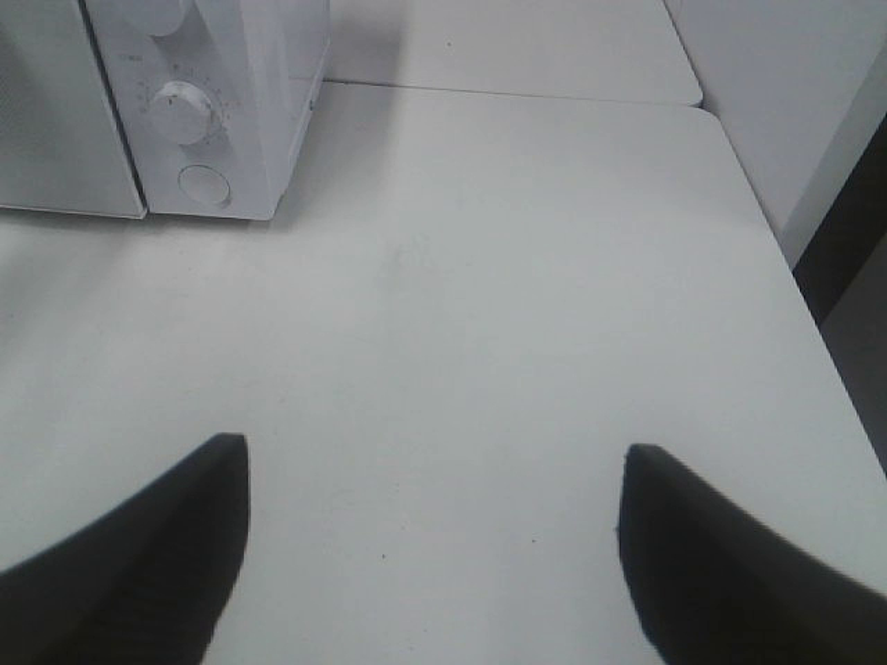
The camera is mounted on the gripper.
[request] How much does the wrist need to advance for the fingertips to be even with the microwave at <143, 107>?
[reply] 37.6 cm
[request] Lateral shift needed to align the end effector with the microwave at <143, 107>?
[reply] Left 18.9 cm
